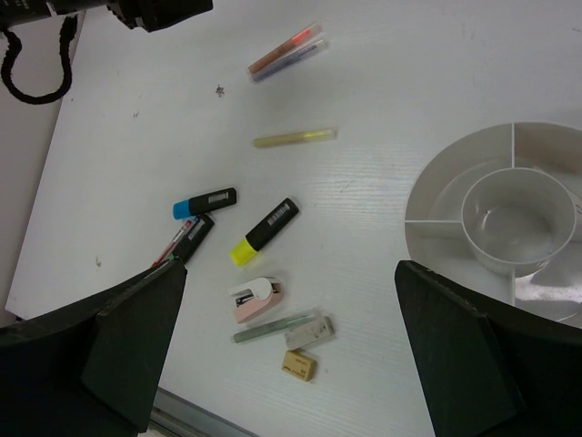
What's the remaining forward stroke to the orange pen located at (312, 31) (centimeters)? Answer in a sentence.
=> The gripper's remaining advance to be level with the orange pen located at (312, 31) is 42.5 cm.
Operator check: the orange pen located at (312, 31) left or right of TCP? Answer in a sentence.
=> In the photo, the orange pen located at (312, 31) is found to the right of the gripper.
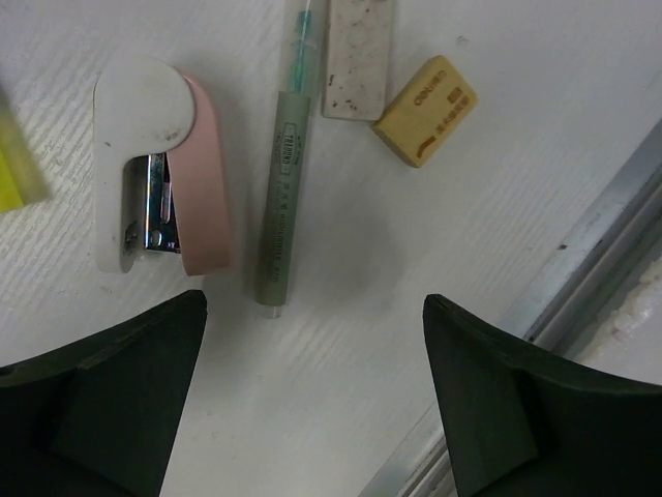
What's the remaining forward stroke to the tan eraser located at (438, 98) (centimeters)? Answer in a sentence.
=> The gripper's remaining advance to be level with the tan eraser located at (438, 98) is 4.7 cm.
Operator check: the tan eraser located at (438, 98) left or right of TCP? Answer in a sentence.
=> In the photo, the tan eraser located at (438, 98) is found to the right of the gripper.
